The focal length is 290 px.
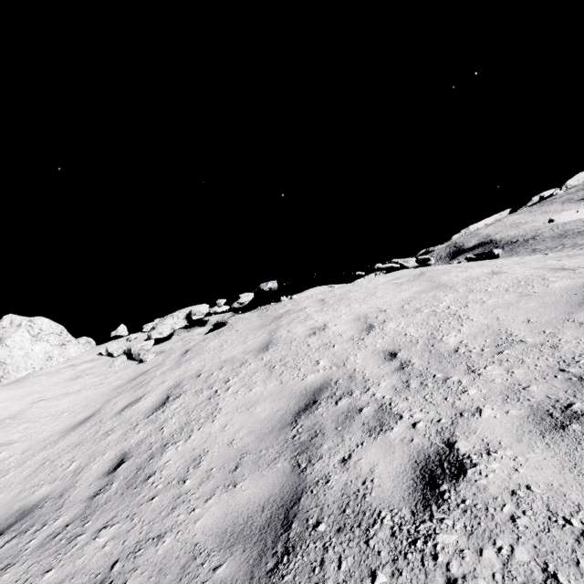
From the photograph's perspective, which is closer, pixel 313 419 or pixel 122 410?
pixel 313 419

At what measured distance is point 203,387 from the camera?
5.43 meters

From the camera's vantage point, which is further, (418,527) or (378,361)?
(378,361)

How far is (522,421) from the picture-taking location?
85.9 inches

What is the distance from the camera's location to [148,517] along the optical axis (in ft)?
9.15

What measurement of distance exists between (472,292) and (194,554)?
5670 millimetres

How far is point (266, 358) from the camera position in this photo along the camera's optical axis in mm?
5641

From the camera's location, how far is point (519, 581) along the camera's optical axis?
4.17 ft

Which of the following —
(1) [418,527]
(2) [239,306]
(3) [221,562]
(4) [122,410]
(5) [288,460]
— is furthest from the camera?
(2) [239,306]

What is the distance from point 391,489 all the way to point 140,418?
4.69 metres

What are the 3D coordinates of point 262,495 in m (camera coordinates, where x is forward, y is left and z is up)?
(2.46, 0.25, -1.72)

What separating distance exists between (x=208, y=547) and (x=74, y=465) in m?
3.62

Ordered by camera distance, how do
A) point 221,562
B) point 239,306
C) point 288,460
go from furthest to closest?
point 239,306 → point 288,460 → point 221,562

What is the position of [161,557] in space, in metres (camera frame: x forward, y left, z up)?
(2.22, 0.99, -2.03)

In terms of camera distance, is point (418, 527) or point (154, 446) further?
point (154, 446)

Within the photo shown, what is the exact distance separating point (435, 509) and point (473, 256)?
981 cm

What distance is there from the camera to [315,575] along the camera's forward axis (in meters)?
1.64

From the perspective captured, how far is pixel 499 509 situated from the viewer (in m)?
1.61

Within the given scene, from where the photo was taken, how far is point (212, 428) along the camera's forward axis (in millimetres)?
4035

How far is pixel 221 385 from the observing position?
5223 millimetres

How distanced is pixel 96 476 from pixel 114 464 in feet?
0.76

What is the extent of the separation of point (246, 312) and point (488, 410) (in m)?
11.2

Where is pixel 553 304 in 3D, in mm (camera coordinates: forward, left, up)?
(4027, -3606, -170)
